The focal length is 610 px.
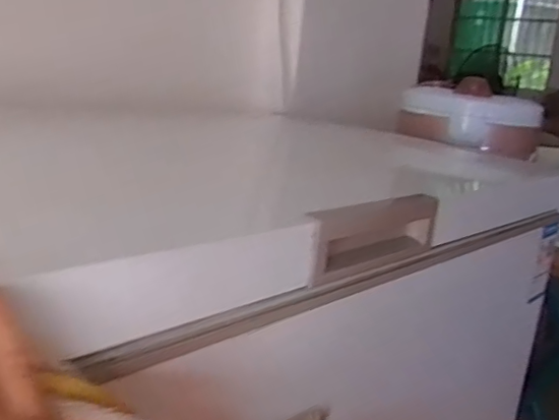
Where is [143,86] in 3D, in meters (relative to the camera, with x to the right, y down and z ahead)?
(-0.251, -0.227, 1.128)

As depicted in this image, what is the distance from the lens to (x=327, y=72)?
1820 mm

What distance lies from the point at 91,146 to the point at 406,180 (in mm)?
564

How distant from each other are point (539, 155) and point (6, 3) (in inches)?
37.96

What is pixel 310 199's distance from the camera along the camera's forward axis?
1.145m

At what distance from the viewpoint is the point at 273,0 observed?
1.164 m

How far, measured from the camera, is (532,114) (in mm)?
1022

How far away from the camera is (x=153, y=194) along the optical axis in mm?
1140

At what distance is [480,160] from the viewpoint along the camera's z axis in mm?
895

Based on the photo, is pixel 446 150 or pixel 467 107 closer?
pixel 446 150

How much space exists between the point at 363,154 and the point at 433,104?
181 millimetres

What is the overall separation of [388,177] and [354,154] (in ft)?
0.257

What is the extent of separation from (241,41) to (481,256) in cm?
65.9

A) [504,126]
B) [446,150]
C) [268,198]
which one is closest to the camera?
[446,150]

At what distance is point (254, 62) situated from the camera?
1.199 meters

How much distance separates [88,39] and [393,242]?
80.9cm

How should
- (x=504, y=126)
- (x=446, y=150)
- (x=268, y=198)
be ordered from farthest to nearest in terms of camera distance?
(x=268, y=198) > (x=504, y=126) > (x=446, y=150)

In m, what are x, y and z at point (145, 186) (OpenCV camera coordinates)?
(-0.249, -0.044, 1.137)

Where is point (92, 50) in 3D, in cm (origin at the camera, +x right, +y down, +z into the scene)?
(-33.6, -28.7, 109.9)

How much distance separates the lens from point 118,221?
3.657 ft

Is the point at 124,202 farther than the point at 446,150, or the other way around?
the point at 124,202

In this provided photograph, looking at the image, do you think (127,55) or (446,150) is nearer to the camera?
(446,150)

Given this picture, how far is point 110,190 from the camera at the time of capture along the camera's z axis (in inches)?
43.74
